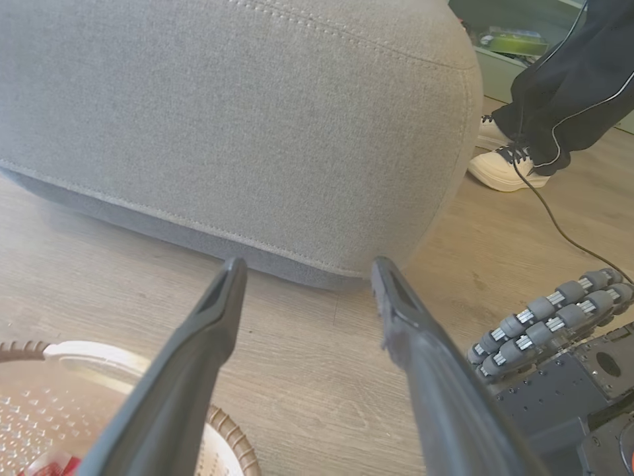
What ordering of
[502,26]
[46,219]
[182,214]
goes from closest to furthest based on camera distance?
[182,214] → [46,219] → [502,26]

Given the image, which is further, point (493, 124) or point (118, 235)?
point (493, 124)

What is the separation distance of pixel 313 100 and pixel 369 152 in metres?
0.061

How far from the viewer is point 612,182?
107.6 cm

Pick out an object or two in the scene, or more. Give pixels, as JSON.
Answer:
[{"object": "cable", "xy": [584, 247]}]

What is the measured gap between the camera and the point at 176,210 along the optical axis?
14.00 inches

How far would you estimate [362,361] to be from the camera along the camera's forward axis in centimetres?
43.5

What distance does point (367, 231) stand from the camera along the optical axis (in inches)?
12.65

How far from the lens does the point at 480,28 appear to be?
4.624 feet

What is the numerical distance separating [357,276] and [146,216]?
25.9 centimetres

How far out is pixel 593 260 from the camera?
2.433ft

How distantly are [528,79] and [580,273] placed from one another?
50.4 centimetres

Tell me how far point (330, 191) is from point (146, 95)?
0.587 feet

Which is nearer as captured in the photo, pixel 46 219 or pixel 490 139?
pixel 46 219

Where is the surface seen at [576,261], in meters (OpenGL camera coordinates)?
(0.592, -0.054, -0.721)

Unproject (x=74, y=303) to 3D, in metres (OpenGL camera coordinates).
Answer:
(-0.295, -0.079, -0.390)

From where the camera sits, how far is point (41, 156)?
342 mm

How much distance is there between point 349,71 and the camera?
0.241 metres
